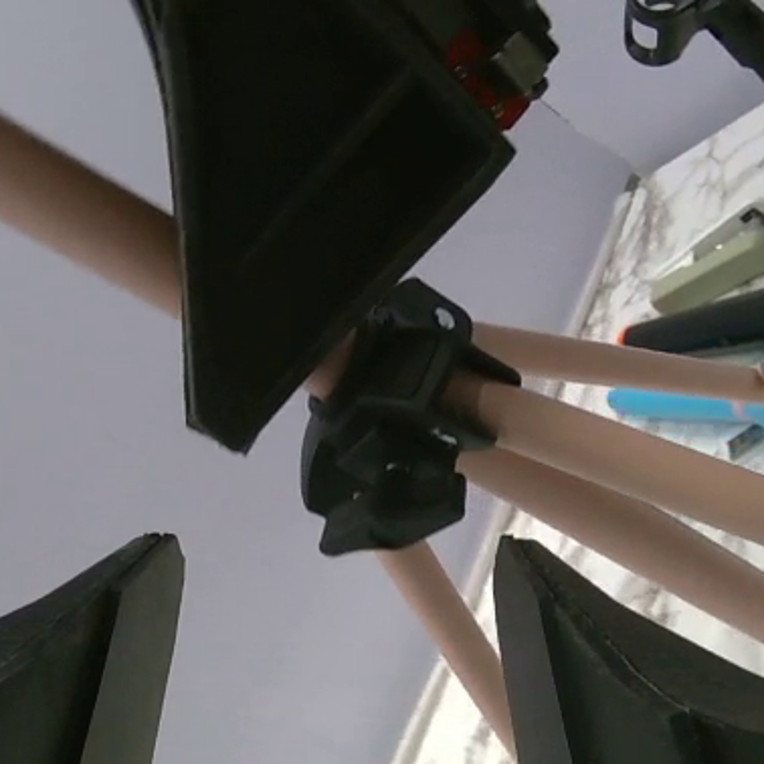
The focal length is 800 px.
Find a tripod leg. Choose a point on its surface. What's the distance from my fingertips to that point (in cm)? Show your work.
Where the fingertips would meet: at (336, 559), depth ≈ 14.9 cm
Tripod leg: at (663, 473), depth ≈ 15.5 cm
Ahead = object depth − fingertip depth = 15.5 − 14.9 = 0.6 cm
Right of the fingertips ≈ 6.4 cm
Down from the fingertips ≈ -1.6 cm
Straight-line distance = √(ahead² + right² + down²) = √(0.6² + 6.4² + (-1.6)²) = 6.6 cm
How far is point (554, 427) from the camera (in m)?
0.157
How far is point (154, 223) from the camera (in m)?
0.158
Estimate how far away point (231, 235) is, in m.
0.149
